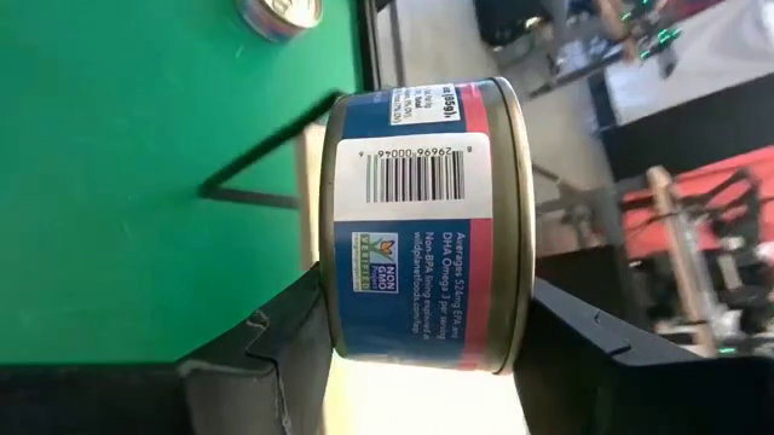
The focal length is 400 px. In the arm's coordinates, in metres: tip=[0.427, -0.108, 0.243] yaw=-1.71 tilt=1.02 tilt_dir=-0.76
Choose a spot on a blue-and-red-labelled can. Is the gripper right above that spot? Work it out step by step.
Blue-and-red-labelled can: pixel (428, 203)
Going straight down, the gripper lands at: (155, 342)
Error right in the image: about -0.024 m (measured in the arm's xy plane; from this camera angle, the point appears right of the landing spot)
Error up in the image: about 0.008 m
Image right, in the arm's axes = (cos(yaw), sin(yaw)) = (cos(-1.71), sin(-1.71)) = (-0.139, -0.990)
Image up, in the arm's axes = (-sin(yaw), cos(yaw)) = (0.990, -0.139)
Move = error right * image right + error up * image up = -0.024 * (-0.139, -0.990) + 0.008 * (0.990, -0.139) = (0.011, 0.023) m
Goal = tip + move = (0.427, -0.108) + (0.011, 0.023) = (0.438, -0.085) m
Length of the move = sqrt(0.011^2 + 0.023^2) = 0.025 m
Lined up (within 0.02 m)? 0.025 >= 0.02, so no
